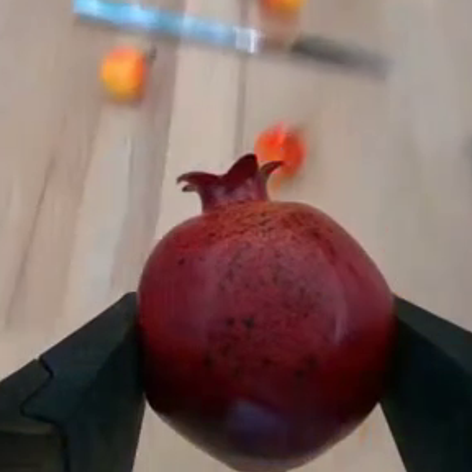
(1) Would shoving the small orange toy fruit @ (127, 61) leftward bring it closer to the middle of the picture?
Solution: no
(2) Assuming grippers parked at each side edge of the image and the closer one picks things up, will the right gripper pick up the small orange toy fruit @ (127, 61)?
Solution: no
